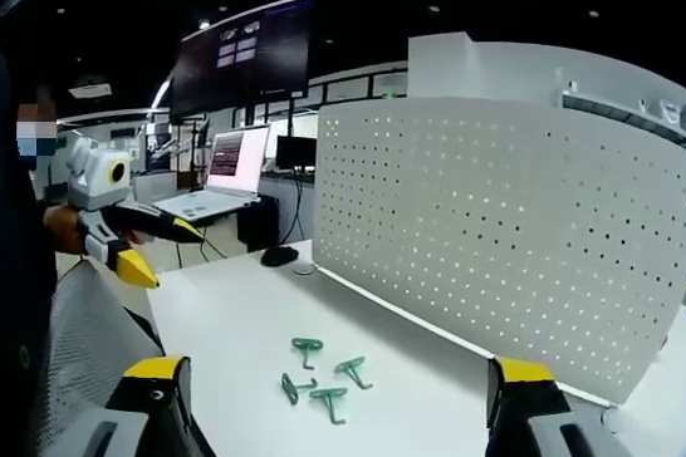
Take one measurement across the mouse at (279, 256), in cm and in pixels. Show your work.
Actual size ≈ 8.9 cm
Edges: (261, 256), (297, 256)
Size in pixels = 297 − 261 = 36 px
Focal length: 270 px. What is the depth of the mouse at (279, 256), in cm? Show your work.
Distance from the camera = focal length × actual size / size in pixels = 270 × 8.9 / 36 = 66.8 cm
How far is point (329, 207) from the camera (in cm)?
56.1
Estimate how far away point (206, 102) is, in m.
0.753
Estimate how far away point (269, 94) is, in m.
0.662
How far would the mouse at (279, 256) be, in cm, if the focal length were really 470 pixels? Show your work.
Distance from the camera = focal length × actual size / size in pixels = 470 × 8.9 / 36 = 116.2 cm
